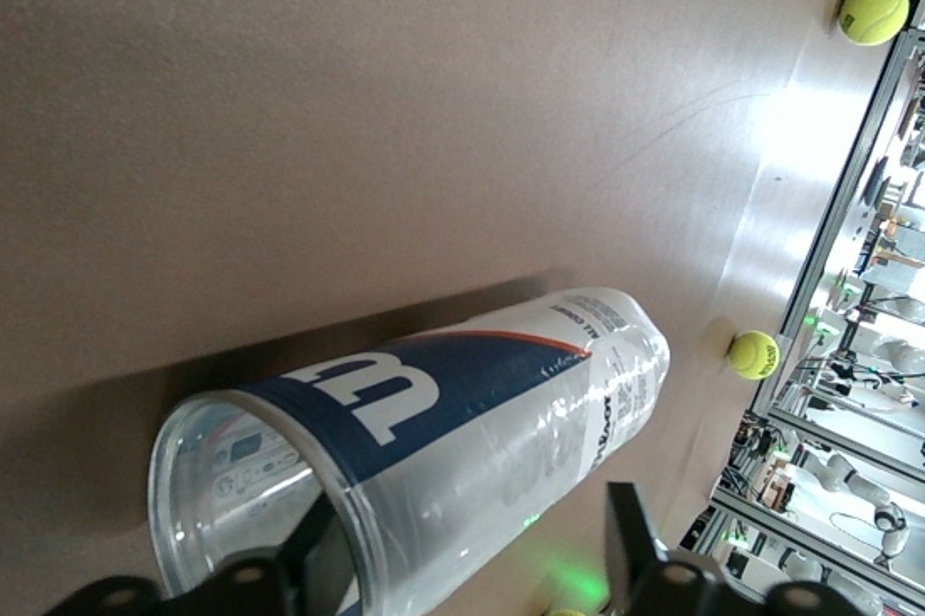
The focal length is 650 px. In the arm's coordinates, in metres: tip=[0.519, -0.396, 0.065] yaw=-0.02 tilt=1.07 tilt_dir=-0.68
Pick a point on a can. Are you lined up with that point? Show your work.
Can: at (482, 415)
Going straight down, the gripper lands at: (465, 525)
Offset right in the image ~ 0.025 m
Offset up in the image ~ 0.010 m
Image right, in the arm's axes = (cos(yaw), sin(yaw)) = (cos(-0.02), sin(-0.02)) = (1.000, -0.020)
Image up, in the arm's axes = (-sin(yaw), cos(yaw)) = (0.020, 1.000)
Move = offset right * image right + offset up * image up = 0.025 * (1.000, -0.020) + 0.010 * (0.020, 1.000) = (0.025, 0.009) m
Target = tip + move = (0.519, -0.396) + (0.025, 0.009) = (0.544, -0.387) m
Length of the move = sqrt(0.025**2 + 0.009**2) = 0.027 m
Lined up (within 0.02 m)? 0.027 >= 0.02, so no
